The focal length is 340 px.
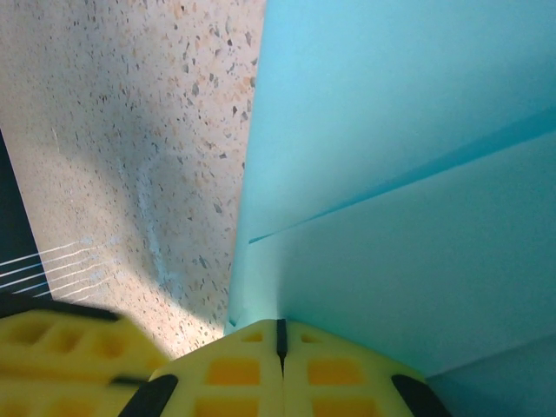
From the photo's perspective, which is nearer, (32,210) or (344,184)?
(344,184)

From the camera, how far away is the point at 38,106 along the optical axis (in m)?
0.256

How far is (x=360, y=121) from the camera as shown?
61 mm

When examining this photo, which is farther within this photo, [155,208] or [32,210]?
[32,210]

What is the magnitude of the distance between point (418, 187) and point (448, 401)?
41mm

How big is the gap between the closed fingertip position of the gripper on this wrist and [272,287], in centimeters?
1.4

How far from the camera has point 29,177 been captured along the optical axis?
399 millimetres

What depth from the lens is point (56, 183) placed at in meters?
0.284

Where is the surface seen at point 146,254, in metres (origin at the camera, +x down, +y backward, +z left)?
(0.020, -0.163, 0.064)

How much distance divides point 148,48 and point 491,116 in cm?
10.5

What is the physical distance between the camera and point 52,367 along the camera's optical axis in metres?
0.086

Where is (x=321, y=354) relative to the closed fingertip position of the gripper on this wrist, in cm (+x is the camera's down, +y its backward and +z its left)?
(-0.5, 2.3, -0.7)

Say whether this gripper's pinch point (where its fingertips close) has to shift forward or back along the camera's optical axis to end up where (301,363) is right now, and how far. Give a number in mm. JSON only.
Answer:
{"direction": "back", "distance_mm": 27}

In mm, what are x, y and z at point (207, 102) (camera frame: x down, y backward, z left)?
(-30, -94, 20)

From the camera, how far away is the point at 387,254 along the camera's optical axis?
0.208ft

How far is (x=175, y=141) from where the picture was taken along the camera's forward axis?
11.3 cm

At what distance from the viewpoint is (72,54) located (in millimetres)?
167

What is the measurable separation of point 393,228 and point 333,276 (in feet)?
0.066

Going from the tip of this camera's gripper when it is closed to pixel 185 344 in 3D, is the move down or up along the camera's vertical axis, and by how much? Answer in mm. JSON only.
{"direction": "down", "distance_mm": 27}

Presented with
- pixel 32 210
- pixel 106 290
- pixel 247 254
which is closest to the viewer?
pixel 247 254

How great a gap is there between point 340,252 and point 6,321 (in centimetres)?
9.8

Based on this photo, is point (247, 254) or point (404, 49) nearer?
point (404, 49)

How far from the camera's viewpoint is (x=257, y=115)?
0.264ft

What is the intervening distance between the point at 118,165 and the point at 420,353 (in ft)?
0.488

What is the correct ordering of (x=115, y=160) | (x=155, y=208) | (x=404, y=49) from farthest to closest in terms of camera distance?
(x=115, y=160)
(x=155, y=208)
(x=404, y=49)

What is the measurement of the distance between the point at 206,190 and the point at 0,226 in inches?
22.33

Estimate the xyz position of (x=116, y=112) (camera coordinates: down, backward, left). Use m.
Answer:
(-0.043, -0.145, 0.070)
